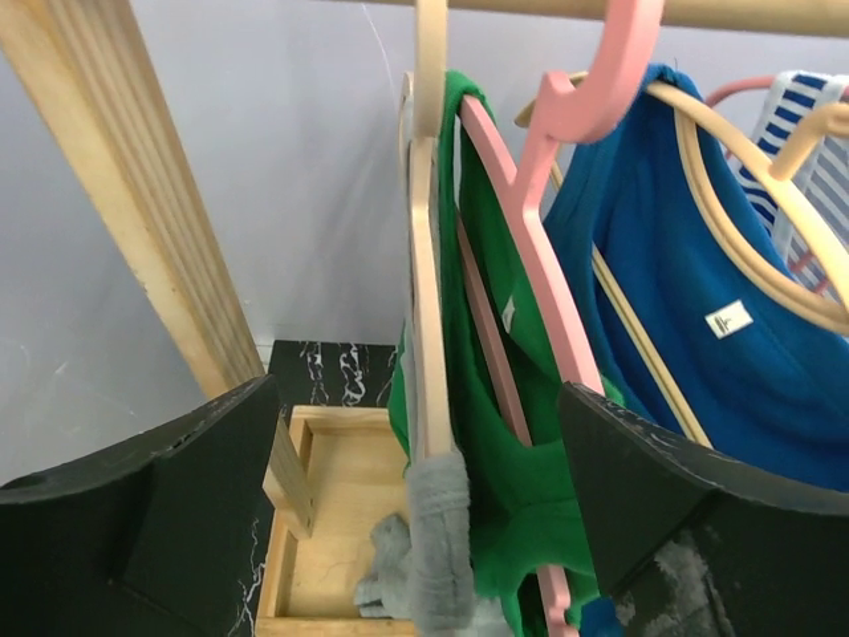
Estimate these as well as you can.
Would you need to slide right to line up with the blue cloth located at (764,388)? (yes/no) Yes
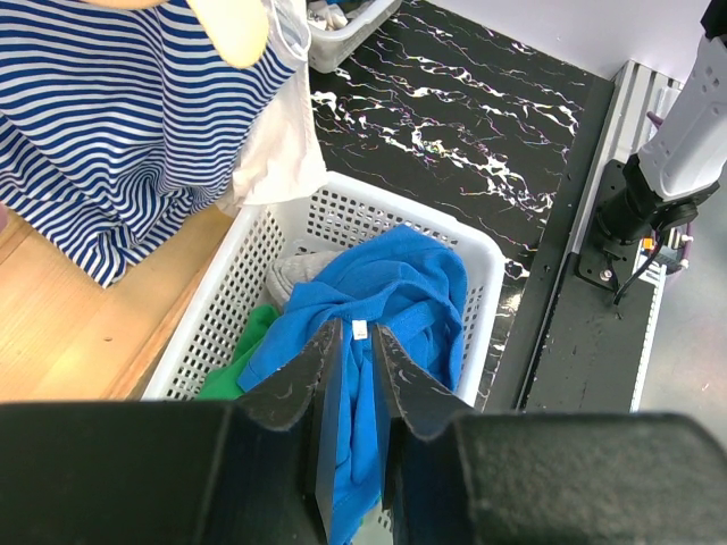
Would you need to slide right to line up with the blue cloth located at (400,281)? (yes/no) Yes
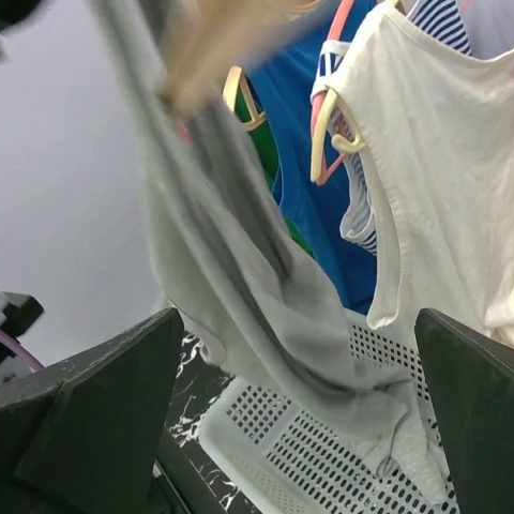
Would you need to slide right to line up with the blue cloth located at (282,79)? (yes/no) No
